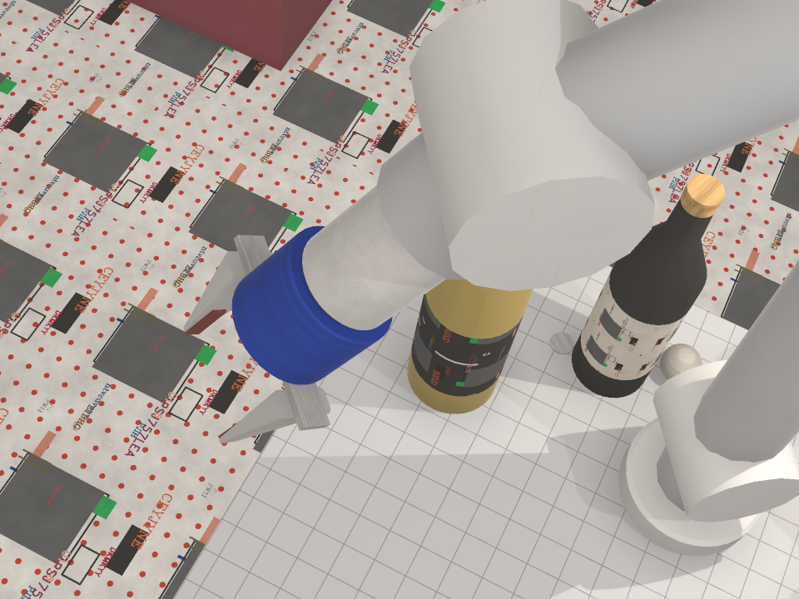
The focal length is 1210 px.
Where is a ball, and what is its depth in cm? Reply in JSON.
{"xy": [679, 359], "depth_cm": 116.0}
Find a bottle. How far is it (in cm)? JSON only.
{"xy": [647, 296], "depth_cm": 101.3}
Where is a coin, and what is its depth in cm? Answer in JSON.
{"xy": [562, 343], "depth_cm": 119.8}
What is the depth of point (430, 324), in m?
1.039
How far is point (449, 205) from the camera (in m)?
0.563
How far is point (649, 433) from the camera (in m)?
1.122
